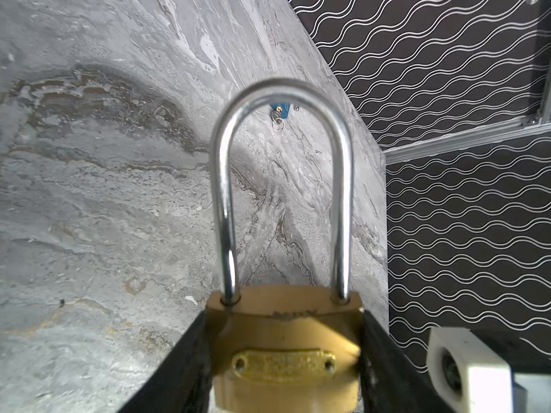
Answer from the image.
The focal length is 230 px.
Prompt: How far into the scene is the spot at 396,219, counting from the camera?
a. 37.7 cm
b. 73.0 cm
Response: b

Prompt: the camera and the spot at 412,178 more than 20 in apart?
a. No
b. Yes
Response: b

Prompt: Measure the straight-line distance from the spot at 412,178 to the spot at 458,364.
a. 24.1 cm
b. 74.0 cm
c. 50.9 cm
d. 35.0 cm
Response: b

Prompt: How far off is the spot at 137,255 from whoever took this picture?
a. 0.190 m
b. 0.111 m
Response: a

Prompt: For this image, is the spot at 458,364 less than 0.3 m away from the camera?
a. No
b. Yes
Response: b

